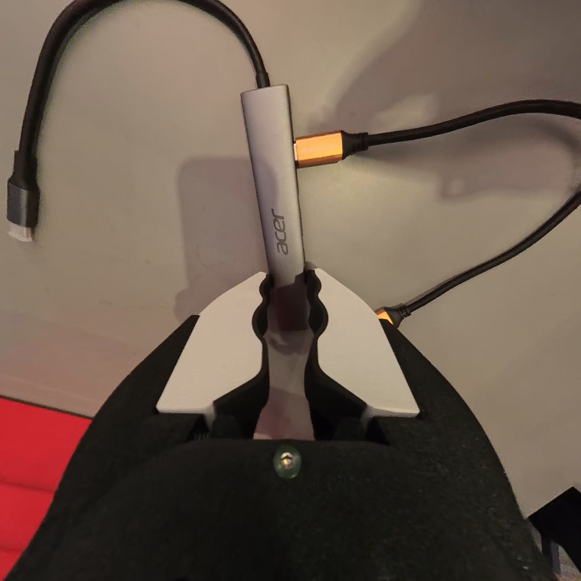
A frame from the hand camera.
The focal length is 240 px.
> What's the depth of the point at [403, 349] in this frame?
0.080 m
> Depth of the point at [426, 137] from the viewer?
0.113 m
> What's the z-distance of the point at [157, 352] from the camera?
0.078 m
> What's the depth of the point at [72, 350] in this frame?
0.168 m
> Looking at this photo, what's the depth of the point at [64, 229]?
0.135 m
